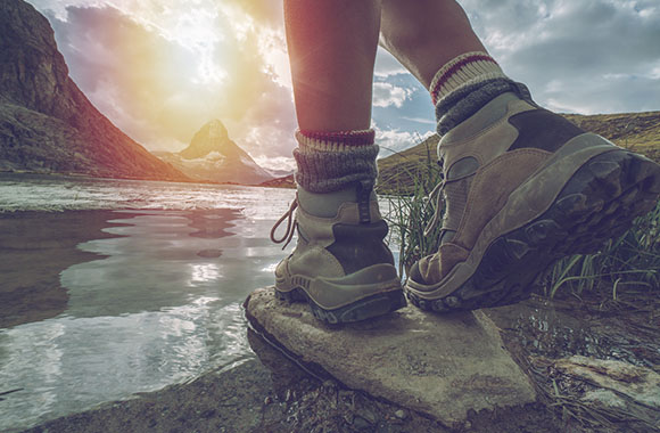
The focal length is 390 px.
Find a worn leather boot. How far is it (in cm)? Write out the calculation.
Position in the image: (338, 256)
Opposite edges: (315, 194), (362, 319)
Apparent size = sqrt((362 - 315)^2 + (319 - 194)^2) = 134 px
Real size ≈ 17.4 cm
Depth = focal length * real size / apparent size = 390 * 17.4 / 134 = 50.6 cm
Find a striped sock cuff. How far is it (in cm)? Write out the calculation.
Position in the image: (335, 160)
Opposite edges: (297, 164), (377, 154)
Apparent size = sqrt((377 - 297)^2 + (164 - 154)^2) = 81 px
Real size ≈ 10.3 cm
Depth = focal length * real size / apparent size = 390 * 10.3 / 81 = 49.6 cm
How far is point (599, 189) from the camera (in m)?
0.395
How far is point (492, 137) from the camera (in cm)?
48.3
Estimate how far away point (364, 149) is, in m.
0.508
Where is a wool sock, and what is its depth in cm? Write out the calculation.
Position in the image: (469, 88)
Opposite edges: (434, 104), (503, 73)
Apparent size = sqrt((503 - 434)^2 + (104 - 73)^2) = 76 px
Real size ≈ 9.9 cm
Depth = focal length * real size / apparent size = 390 * 9.9 / 76 = 50.8 cm
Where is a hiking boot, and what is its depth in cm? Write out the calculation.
Position in the image: (524, 204)
Opposite edges: (405, 286), (612, 145)
Apparent size = sqrt((612 - 405)^2 + (286 - 145)^2) = 250 px
Real size ≈ 28.3 cm
Depth = focal length * real size / apparent size = 390 * 28.3 / 250 = 44.1 cm
